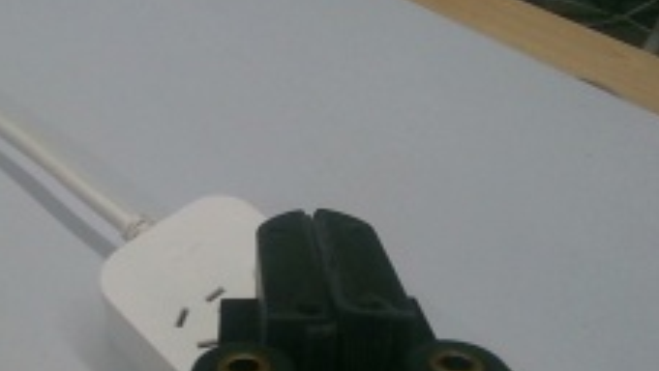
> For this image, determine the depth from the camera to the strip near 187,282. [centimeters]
About 21.1 cm
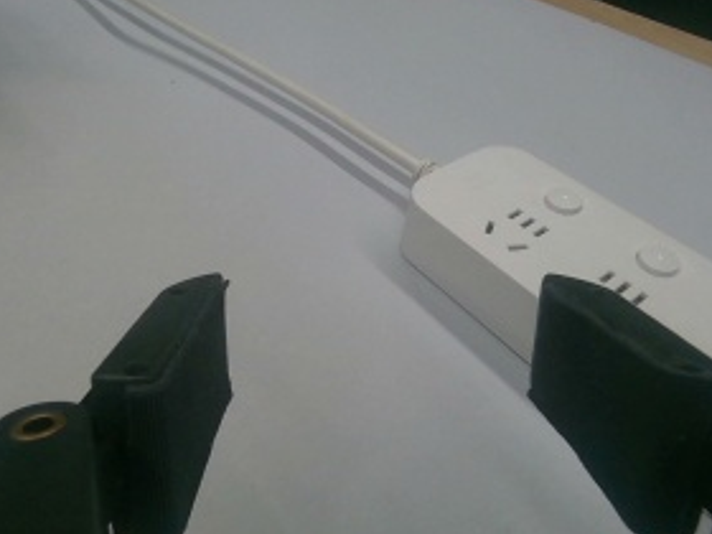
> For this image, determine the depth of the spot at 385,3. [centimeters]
About 43.9 cm
